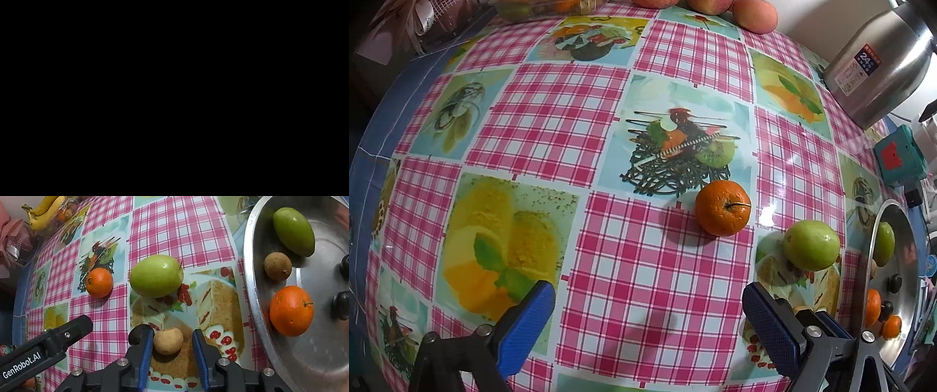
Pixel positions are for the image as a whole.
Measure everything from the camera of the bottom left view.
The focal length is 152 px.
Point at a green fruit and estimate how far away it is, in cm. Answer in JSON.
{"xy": [156, 276], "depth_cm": 12.3}
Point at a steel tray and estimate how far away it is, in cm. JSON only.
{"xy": [253, 243], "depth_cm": 10.3}
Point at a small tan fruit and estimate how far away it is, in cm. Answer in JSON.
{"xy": [168, 340], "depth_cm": 12.0}
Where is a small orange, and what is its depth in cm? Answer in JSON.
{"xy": [99, 283], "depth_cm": 16.0}
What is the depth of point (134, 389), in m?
0.065
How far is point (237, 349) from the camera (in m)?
0.118
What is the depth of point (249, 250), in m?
0.103
